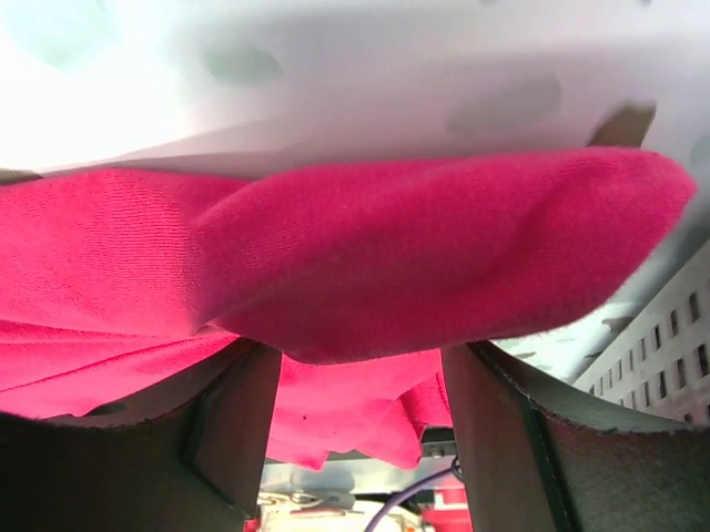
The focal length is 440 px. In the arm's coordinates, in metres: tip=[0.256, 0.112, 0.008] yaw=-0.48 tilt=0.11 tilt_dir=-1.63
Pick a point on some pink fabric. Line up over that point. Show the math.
Pink fabric: at (137, 270)
Where the gripper would land: (359, 312)
Error right in the picture ≈ -0.049 m
Error up in the picture ≈ 0.055 m
Picture right, in the arm's axes = (cos(yaw), sin(yaw)) = (cos(-0.48), sin(-0.48)) = (0.887, -0.462)
Picture up, in the arm's axes = (-sin(yaw), cos(yaw)) = (0.462, 0.887)
Move = error right × picture right + error up × picture up = -0.049 × (0.887, -0.462) + 0.055 × (0.462, 0.887) = (-0.018, 0.071) m
Target = tip + move = (0.256, 0.112) + (-0.018, 0.071) = (0.238, 0.183) m
Length of the move = √((-0.018)² + 0.071²) = 0.073 m
Already lined up (within 0.02 m)? 0.073 ≥ 0.02, so no
